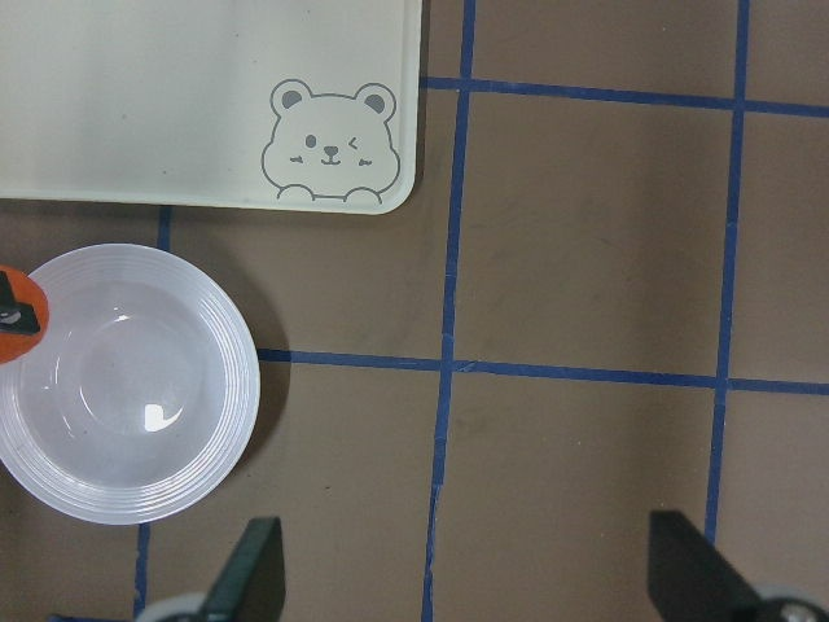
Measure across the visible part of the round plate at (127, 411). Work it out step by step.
Physical size ≈ 22.4 cm
Opposite edges: (129, 245), (129, 522)
Size in the image = 522 - 245 = 277 px
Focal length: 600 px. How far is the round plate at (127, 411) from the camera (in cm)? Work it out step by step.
Depth = focal length * physical size / size in the image = 600 * 22.4 / 277 = 48.5 cm
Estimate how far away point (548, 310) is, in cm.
51.7
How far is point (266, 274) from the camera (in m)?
0.510
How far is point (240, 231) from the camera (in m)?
0.508
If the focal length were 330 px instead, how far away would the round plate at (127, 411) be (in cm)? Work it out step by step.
Depth = focal length * physical size / size in the image = 330 * 22.4 / 277 = 26.7 cm
